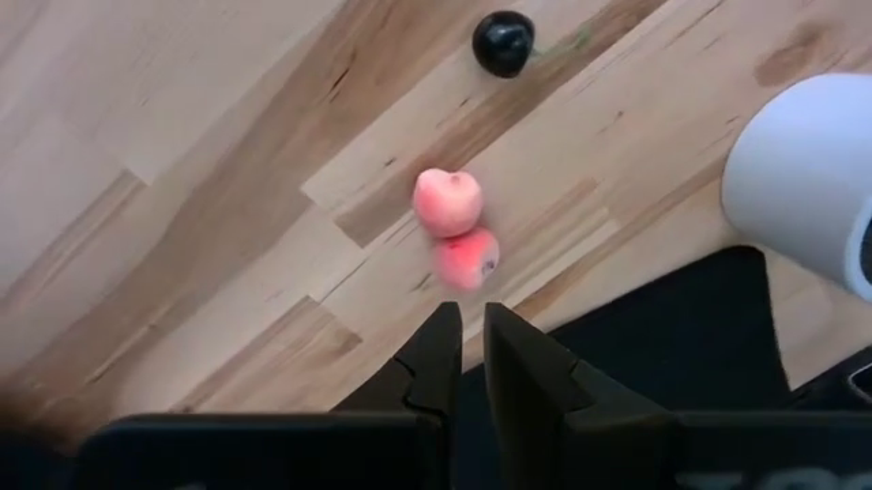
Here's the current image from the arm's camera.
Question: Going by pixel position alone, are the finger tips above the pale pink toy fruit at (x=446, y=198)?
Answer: no

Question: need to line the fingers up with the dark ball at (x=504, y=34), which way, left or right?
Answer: right

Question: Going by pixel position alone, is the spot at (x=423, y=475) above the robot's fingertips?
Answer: no

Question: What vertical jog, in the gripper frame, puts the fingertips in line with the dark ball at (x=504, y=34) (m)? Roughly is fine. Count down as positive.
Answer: -0.08

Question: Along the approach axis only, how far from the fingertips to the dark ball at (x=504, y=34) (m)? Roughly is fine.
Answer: 0.09

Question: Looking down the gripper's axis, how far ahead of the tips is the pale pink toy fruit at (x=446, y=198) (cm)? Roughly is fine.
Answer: 9

